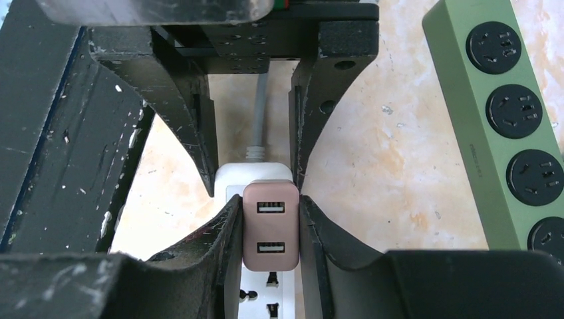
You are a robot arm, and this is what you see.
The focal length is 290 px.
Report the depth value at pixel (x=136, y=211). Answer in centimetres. 20.4
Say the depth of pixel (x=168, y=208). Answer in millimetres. 204
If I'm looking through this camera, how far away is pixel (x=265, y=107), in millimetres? 213
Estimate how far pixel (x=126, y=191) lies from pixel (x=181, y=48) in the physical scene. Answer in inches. 4.8
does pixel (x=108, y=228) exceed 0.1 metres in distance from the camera Yes.
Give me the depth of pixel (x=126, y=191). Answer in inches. 8.1
